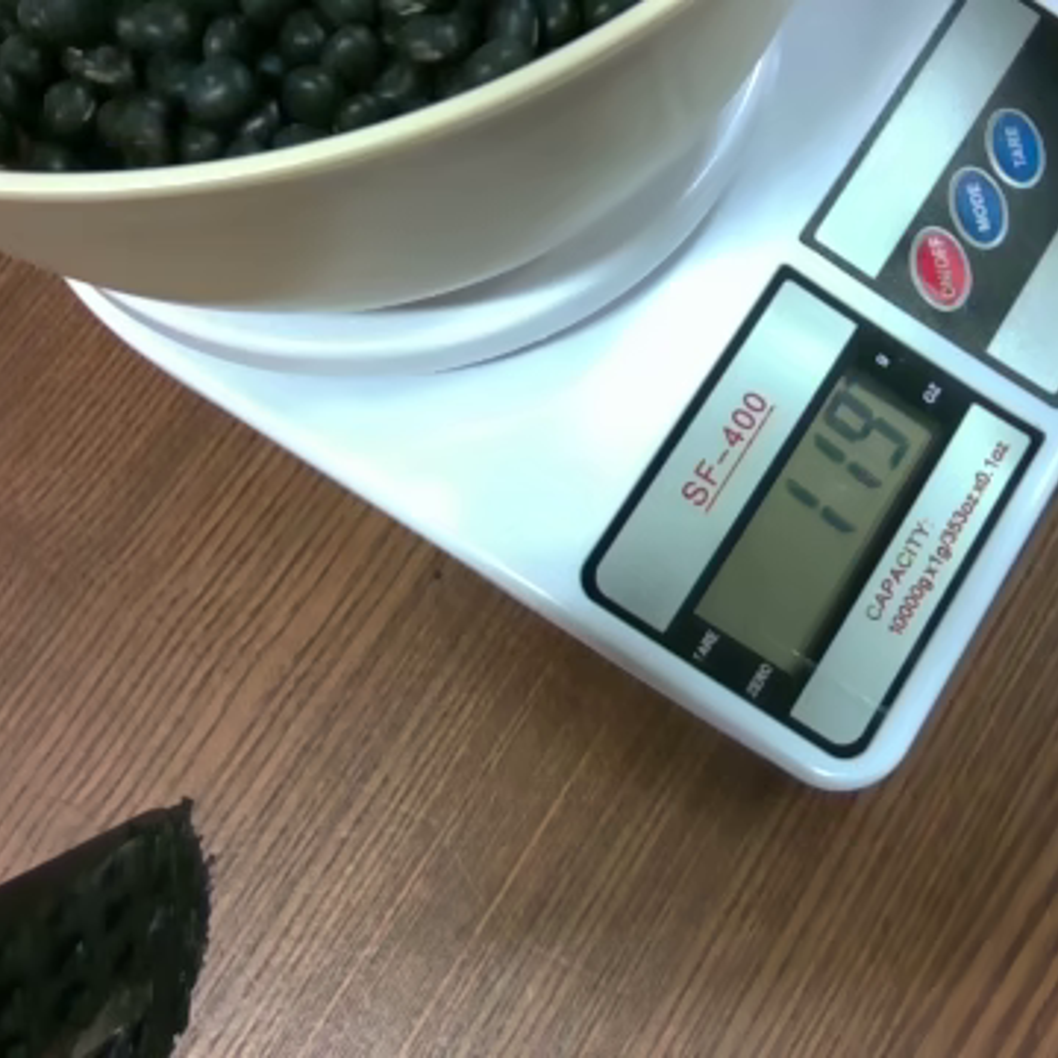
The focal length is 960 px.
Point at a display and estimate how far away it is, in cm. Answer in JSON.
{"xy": [841, 480], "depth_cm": 16.4}
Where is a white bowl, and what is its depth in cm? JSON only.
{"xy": [371, 218], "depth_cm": 9.6}
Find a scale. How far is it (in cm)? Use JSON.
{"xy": [724, 427], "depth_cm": 16.3}
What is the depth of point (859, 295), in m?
0.169
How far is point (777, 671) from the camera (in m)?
0.159
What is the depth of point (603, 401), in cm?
16.3
